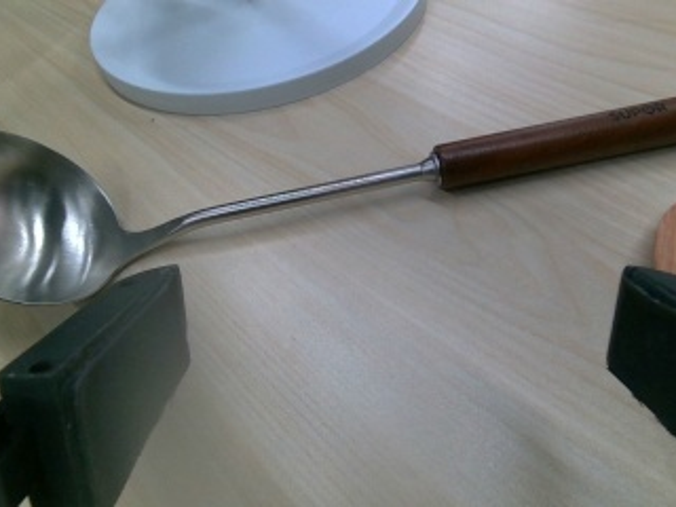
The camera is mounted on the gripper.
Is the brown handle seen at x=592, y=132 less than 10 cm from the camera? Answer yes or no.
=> no
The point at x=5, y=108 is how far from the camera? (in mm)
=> Looks like 265 mm.
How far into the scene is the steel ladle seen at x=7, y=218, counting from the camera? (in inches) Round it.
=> It's about 6 in away.
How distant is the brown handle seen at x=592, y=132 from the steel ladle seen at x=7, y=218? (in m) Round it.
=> Estimated: 0.22 m.
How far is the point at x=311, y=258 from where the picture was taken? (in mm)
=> About 173 mm.
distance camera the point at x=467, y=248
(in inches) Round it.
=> Its depth is about 6 in.
